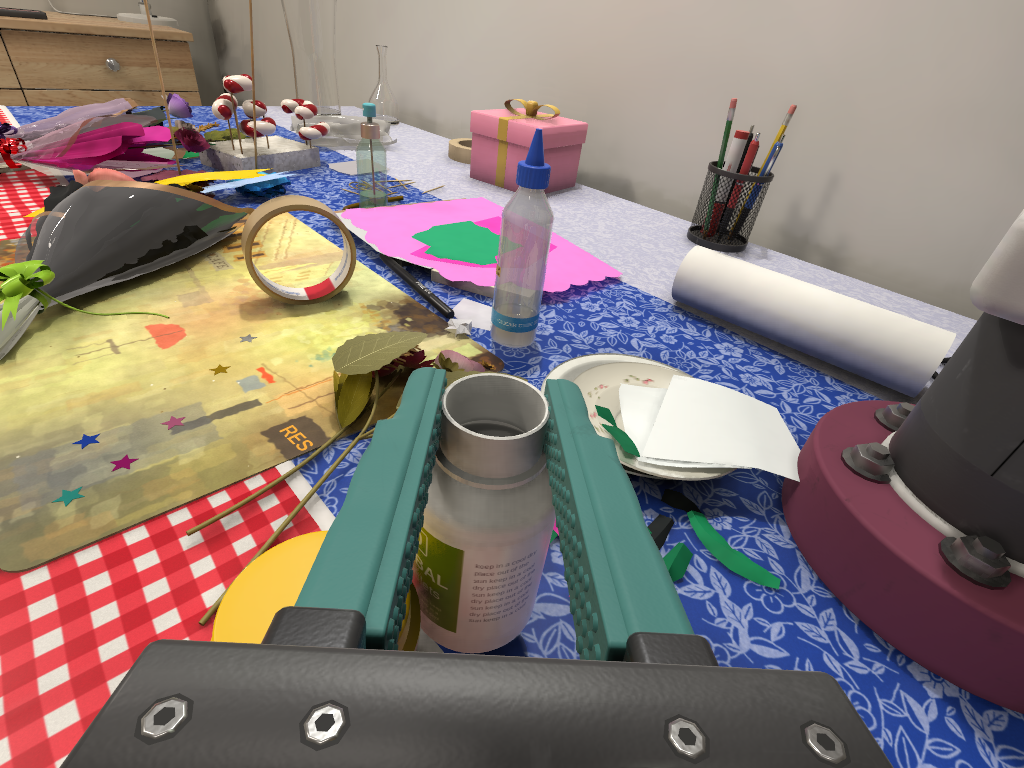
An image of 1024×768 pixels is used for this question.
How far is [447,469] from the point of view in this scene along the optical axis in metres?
0.15

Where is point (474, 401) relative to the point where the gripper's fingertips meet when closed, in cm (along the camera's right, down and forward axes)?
(-0.7, 0.2, -0.1)

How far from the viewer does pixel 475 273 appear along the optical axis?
0.50 meters

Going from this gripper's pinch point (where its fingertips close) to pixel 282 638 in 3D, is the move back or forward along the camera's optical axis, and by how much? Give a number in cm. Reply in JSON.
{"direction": "back", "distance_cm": 10.2}

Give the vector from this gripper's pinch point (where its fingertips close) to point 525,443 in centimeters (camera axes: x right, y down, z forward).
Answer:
(1.0, 1.3, -2.6)

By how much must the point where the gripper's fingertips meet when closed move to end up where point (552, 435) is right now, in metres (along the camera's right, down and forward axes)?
(0.017, 0.010, -0.028)

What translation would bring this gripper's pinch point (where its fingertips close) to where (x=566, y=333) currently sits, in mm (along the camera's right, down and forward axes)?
(54, -49, 280)

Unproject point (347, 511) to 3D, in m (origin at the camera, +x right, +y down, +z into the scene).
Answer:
(-0.031, 0.024, 0.095)

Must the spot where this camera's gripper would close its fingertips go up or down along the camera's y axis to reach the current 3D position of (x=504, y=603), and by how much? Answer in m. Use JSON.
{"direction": "down", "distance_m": 0.069}

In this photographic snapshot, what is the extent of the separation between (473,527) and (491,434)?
0.160 ft

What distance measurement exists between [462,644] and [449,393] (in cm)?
9.4

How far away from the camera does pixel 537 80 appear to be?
965mm

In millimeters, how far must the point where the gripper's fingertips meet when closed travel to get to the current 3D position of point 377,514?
79

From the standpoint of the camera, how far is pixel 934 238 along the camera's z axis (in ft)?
2.06

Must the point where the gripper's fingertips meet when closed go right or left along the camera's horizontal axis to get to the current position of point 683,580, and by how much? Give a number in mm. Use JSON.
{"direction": "right", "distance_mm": 92}

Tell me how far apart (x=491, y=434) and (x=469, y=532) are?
1.93 inches

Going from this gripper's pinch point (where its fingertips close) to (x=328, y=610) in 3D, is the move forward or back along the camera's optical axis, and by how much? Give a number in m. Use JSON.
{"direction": "back", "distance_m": 0.097}

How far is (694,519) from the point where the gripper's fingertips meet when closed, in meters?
0.17

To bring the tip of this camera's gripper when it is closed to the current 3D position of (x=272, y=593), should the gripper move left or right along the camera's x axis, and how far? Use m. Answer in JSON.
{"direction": "left", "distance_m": 0.067}

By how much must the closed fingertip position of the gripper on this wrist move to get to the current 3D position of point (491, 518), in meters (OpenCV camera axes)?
(0.000, 0.035, -0.022)
